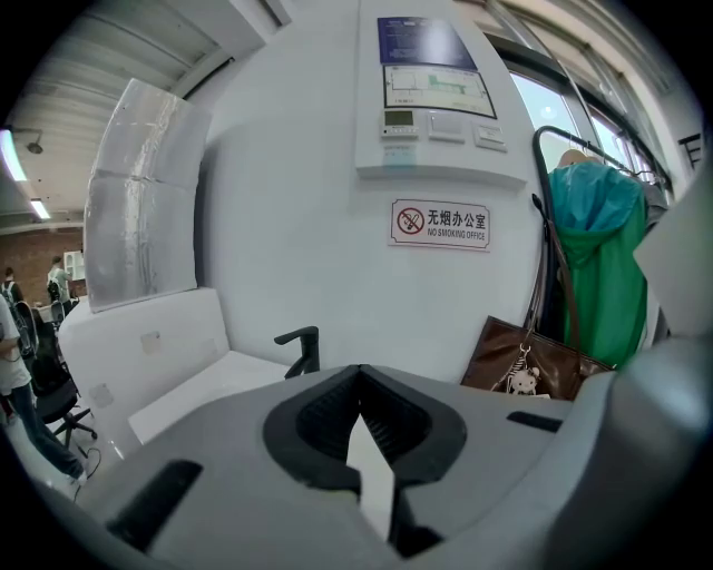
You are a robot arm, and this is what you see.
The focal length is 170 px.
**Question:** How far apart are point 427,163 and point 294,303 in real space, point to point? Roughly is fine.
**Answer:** roughly 49 centimeters

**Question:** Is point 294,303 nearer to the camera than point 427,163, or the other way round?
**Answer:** Closer: point 427,163

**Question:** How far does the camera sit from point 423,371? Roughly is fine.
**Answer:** The depth is 42 centimeters.

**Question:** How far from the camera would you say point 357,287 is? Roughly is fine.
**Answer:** I'd say 43 centimeters.

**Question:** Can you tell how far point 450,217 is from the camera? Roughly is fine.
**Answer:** I'd say 36 centimeters.

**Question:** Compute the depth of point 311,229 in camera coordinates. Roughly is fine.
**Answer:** Point 311,229 sits about 43 centimeters away.

